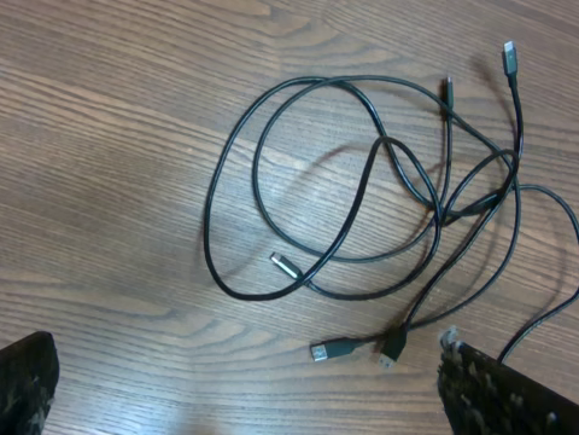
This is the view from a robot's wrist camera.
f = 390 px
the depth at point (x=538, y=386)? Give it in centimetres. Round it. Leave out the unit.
7
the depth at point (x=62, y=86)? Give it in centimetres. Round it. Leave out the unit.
32
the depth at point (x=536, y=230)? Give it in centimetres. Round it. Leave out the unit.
42
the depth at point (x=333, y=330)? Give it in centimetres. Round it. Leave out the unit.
38
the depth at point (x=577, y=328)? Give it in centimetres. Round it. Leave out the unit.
44
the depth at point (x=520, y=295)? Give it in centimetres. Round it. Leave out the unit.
42
